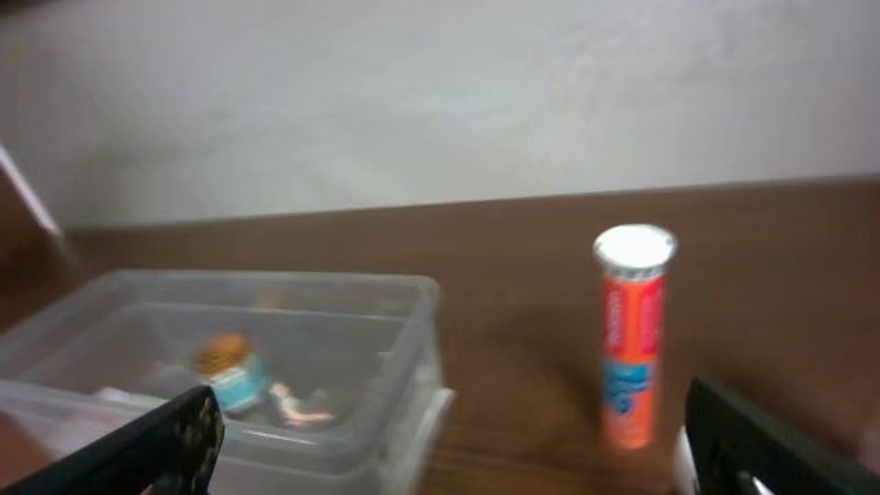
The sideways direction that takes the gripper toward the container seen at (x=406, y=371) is left.
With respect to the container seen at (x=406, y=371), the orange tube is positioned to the right in the frame.
